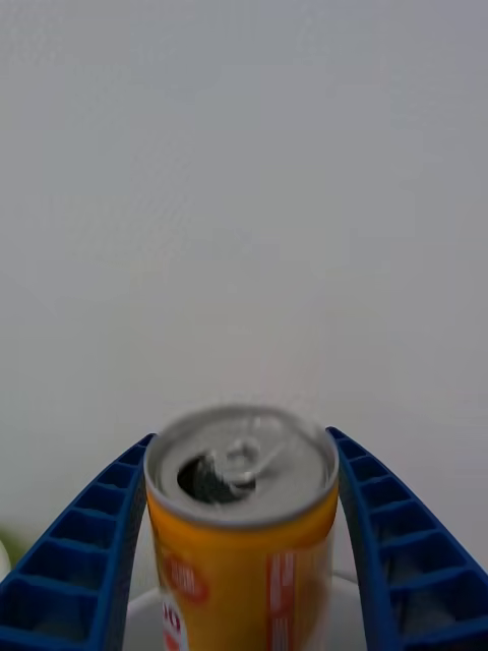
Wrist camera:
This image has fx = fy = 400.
Quick one: depth of the spot at (321, 335)? In m, please. No need to be exact. Reply in plain English.
Its depth is about 0.19 m.
Find the distance between the spot at (283, 125) and the spot at (222, 62). In m, please. No need to be exact. Reply in plain English.
Looks like 0.04 m.
The spot at (321, 335) and the spot at (28, 526): distance? In m, please. No need to be exact. Reply in plain English.
It's about 0.22 m.
Depth-wise, the spot at (283, 125) or the spot at (187, 291): which comes first? Reply in plain English.
The spot at (283, 125), by the look of it.
